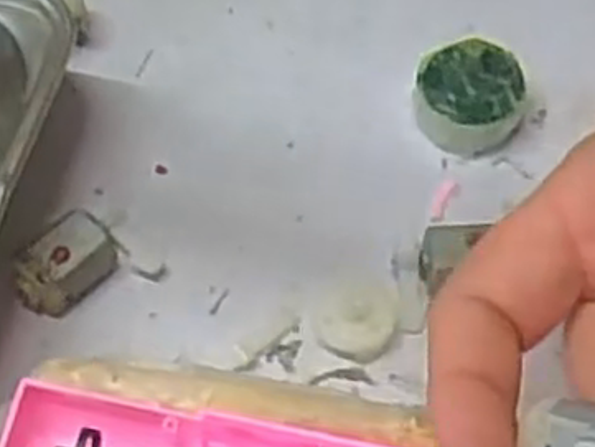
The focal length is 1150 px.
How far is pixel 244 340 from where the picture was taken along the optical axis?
0.321 meters

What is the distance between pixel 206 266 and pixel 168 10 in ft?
0.315

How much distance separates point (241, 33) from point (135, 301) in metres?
0.101

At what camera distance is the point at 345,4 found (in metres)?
0.384

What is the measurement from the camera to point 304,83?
14.41 inches

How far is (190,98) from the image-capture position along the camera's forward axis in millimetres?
362

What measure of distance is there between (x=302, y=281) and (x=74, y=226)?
0.219ft

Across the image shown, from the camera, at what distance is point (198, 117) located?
358mm

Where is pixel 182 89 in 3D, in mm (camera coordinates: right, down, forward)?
(-37, -42, 363)

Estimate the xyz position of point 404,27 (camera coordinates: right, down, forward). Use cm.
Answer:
(3.5, -6.5, 38.1)

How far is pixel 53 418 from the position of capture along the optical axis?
268 mm

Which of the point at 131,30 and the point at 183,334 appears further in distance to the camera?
the point at 131,30

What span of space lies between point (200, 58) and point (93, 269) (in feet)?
0.282

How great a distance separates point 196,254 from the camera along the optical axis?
1.099 ft

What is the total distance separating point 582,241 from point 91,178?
166 millimetres

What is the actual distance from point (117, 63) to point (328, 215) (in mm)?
87

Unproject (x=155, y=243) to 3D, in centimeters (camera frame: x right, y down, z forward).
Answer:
(-4.1, 0.6, 33.4)

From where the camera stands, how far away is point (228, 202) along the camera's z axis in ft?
1.132

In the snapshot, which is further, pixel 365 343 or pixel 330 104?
pixel 330 104

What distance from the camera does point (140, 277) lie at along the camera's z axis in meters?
0.330

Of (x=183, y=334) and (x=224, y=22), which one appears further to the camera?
(x=224, y=22)
